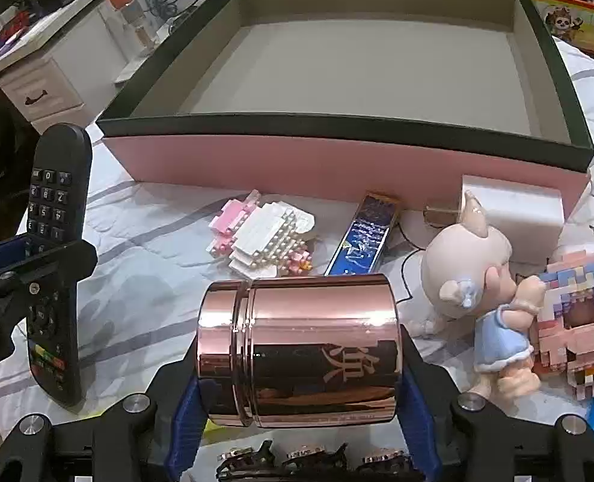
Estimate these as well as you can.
**Question:** Please tell me the depth of the point at (279,82) as seen from the camera. A rough figure will do.
**Answer:** 27 cm.

**Question:** Along the viewing direction, how far away is the point at (216,186)? A rough figure will do.
**Answer:** 23 cm.

**Question:** Would the point at (478,284) be farther from the viewpoint than the point at (315,280)?
**Answer:** Yes.

**Question:** Estimate depth: the point at (65,431). A rough figure will do.
**Answer:** 7 cm.

**Question:** Could you estimate how far the point at (136,205) is from the camera? A rough figure will do.
**Answer:** 24 cm.

**Question:** How far into the scene is the point at (355,399), counting from the camera? A rough figure will do.
**Answer:** 9 cm.

